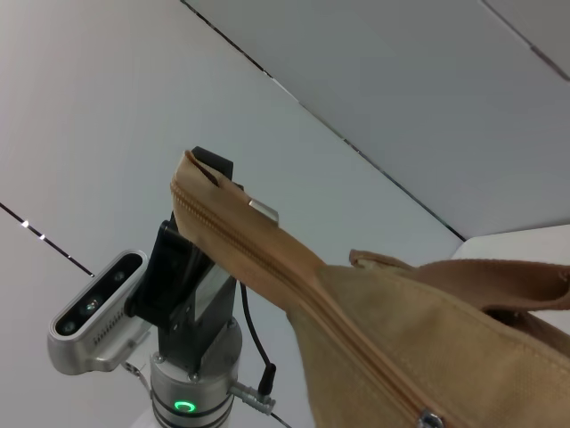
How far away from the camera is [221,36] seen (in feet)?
2.743

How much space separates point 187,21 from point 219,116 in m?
0.153

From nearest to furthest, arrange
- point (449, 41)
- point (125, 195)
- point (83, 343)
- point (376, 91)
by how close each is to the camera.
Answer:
point (83, 343) < point (449, 41) < point (376, 91) < point (125, 195)

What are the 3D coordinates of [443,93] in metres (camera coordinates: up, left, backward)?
(0.137, -0.171, -0.609)

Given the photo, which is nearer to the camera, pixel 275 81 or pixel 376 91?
pixel 376 91

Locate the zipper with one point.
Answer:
(309, 293)

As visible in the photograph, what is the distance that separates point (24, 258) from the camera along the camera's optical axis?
75.4 cm

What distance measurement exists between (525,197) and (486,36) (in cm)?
24.6

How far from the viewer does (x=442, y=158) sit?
2.354ft

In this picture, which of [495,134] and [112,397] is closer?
[495,134]

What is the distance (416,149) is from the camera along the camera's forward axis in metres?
0.740

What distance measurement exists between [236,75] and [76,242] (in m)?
0.342

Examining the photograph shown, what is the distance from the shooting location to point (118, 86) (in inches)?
31.59

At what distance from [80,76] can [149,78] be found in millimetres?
97

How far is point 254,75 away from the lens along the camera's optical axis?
0.840 m

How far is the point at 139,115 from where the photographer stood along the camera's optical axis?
0.803 meters

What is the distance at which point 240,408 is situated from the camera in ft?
2.618

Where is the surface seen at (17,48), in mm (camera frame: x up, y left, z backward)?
(240, 394, -784)
